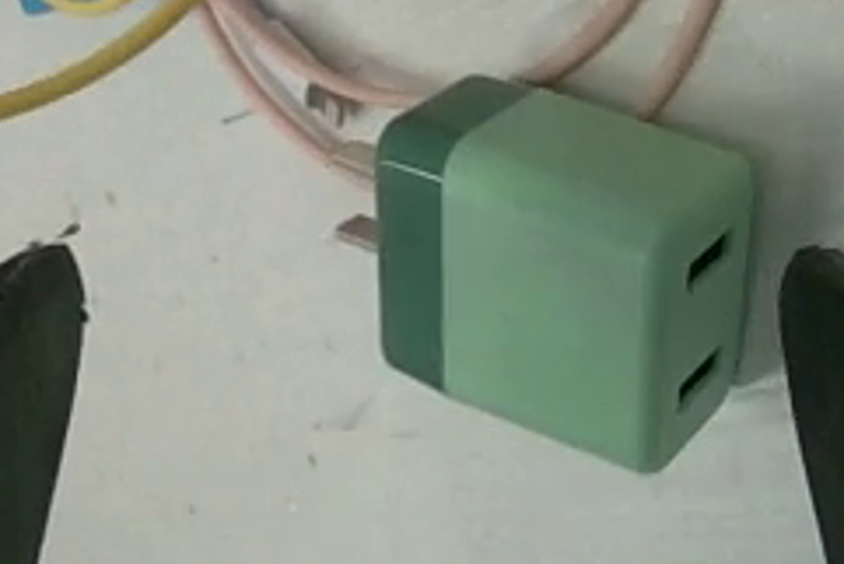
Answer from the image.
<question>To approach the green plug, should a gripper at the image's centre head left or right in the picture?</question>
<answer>right</answer>
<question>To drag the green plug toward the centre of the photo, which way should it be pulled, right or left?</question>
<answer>left</answer>
